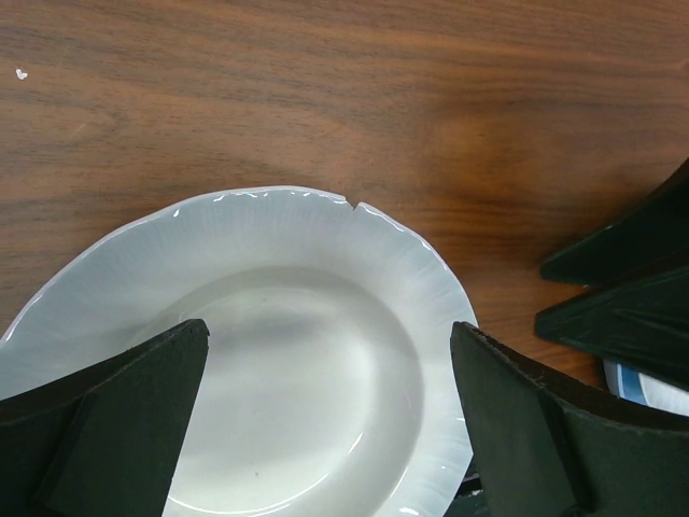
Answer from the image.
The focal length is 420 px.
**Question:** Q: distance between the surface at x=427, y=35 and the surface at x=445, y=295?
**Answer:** 13.0 centimeters.

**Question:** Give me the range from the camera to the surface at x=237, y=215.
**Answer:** 14.9 centimeters.

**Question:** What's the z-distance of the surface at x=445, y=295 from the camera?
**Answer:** 18.8 centimeters.

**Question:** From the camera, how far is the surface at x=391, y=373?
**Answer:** 21.0 centimeters.

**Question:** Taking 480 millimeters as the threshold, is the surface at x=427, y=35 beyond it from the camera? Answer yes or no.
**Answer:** No.

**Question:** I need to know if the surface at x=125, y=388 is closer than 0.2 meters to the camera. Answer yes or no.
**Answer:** Yes.

